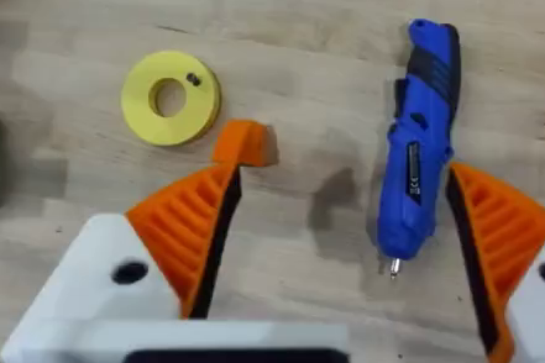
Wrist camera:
Determine the physical width of the screwdriver at column 418, row 141. Give it in mm. Roughly is fine.
Answer: Approximately 54 millimetres.
How long is the screwdriver at column 418, row 141 at its longest point, in mm? Roughly is fine.
Answer: Approximately 199 millimetres.
What's the depth to the small dark screw at column 194, row 80, in mm? Roughly is fine.
Answer: Approximately 409 millimetres.
